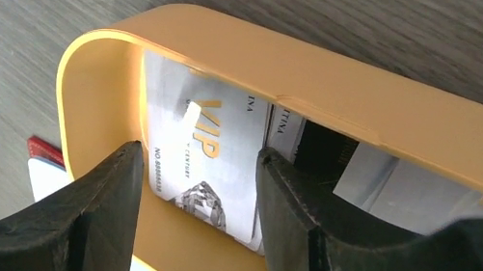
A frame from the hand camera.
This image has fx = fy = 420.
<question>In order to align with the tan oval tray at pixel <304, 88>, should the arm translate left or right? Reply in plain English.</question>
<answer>The tan oval tray at pixel <304, 88>? right.</answer>
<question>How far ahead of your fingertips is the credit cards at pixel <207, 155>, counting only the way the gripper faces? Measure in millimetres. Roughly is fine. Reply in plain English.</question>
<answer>Close to 6 mm.</answer>
